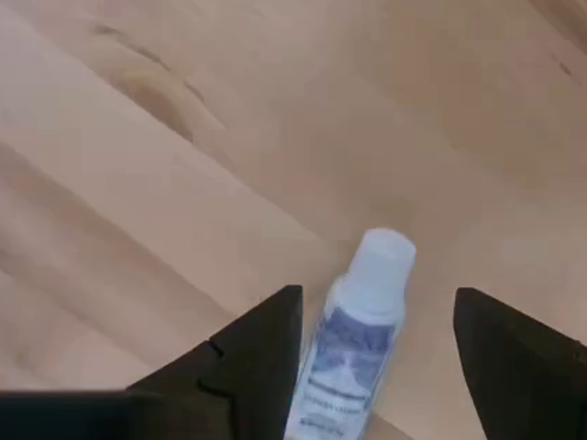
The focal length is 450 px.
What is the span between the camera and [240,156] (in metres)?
0.14

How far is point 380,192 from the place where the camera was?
130 mm

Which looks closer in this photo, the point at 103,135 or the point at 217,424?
the point at 217,424

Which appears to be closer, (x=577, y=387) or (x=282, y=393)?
(x=577, y=387)

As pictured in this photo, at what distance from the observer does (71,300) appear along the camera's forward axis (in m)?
0.18

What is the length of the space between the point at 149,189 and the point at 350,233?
0.220 feet

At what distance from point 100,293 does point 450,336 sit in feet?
0.42

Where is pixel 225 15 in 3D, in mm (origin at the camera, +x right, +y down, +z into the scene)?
(-18, -54, 123)

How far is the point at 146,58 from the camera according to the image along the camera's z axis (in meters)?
0.13

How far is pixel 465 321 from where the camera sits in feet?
0.30

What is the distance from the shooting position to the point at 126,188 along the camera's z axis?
0.15 meters

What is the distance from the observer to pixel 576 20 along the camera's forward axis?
0.10 meters

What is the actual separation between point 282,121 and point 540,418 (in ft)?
0.32

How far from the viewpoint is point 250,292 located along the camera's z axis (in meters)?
0.16

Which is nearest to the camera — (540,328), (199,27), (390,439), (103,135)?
(540,328)

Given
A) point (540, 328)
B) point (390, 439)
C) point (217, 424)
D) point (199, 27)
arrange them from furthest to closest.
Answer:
point (390, 439)
point (199, 27)
point (540, 328)
point (217, 424)

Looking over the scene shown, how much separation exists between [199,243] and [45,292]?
7.4cm

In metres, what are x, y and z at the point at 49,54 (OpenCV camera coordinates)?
(-0.072, -0.049, 0.142)

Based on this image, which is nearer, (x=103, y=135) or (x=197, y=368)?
(x=197, y=368)

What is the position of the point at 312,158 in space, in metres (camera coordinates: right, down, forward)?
(0.006, -0.018, 0.132)

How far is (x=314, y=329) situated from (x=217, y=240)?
1.78 inches

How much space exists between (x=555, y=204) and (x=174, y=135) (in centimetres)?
11.3

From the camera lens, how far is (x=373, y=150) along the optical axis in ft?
0.41
